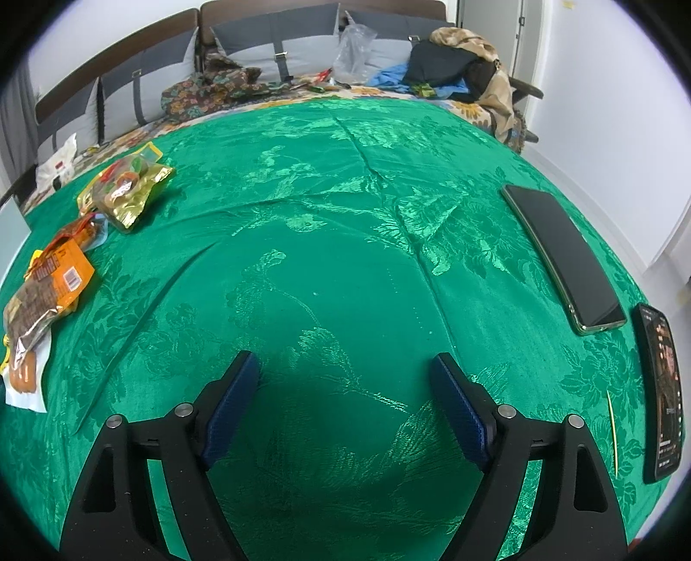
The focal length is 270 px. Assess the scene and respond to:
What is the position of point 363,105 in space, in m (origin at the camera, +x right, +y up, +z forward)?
(0.038, 0.321, 0.395)

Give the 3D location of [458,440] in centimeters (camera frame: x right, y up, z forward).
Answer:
(4.1, -5.5, 7.6)

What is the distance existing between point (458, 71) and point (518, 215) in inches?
41.22

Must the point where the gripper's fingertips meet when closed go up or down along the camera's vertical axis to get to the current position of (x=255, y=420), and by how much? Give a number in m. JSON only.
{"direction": "down", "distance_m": 0.023}

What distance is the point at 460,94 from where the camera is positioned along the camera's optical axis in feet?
2.570

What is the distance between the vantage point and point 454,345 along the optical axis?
0.407 feet

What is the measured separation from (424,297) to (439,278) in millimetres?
18

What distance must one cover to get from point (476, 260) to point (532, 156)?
218.5 centimetres

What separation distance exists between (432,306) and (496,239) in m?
0.089

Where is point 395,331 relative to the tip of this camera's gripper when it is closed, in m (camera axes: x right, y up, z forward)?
(0.026, 0.014, 0.001)

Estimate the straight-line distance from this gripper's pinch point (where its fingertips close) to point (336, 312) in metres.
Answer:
0.025

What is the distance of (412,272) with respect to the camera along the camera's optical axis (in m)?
0.153

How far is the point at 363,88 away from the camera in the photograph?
0.828 meters

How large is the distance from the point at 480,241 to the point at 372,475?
16.3cm

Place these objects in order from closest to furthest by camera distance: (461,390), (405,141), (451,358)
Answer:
(461,390) < (451,358) < (405,141)

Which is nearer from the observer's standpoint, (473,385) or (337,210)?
(473,385)

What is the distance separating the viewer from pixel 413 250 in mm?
165

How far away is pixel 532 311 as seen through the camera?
13.4 cm

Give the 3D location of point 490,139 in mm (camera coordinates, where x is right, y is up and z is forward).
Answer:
(231, 227, 321)

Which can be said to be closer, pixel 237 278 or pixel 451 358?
pixel 451 358

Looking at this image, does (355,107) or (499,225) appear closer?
(499,225)

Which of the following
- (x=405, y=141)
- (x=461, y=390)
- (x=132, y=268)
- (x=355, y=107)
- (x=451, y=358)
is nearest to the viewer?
(x=461, y=390)

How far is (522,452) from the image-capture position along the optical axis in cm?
4.9

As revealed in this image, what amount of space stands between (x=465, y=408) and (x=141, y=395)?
6.00 inches

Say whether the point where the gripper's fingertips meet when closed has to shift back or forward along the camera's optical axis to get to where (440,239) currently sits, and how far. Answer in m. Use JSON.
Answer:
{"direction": "forward", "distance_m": 0.042}

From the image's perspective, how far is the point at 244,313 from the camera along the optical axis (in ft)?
0.449

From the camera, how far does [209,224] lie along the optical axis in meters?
0.185
